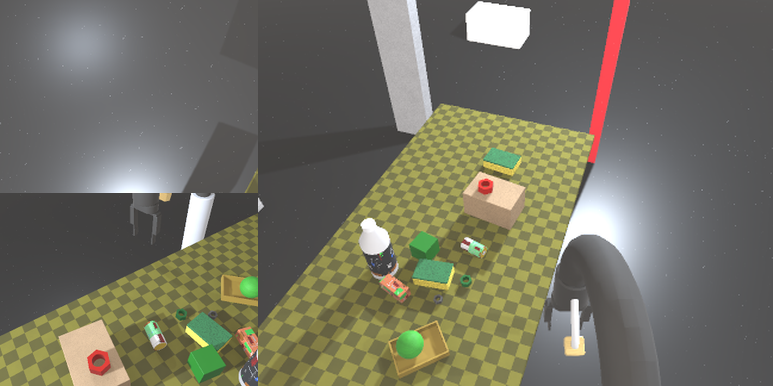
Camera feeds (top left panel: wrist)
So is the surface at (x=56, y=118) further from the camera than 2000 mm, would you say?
No.
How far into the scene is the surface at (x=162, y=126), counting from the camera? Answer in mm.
Around 857 mm.
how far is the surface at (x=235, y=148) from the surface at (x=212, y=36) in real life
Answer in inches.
Around 16.2 in.
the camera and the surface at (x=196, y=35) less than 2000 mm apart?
Yes.
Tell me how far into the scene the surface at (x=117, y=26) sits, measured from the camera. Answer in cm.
Around 82.8 cm.
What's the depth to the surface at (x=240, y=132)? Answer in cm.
Around 80.1 cm.
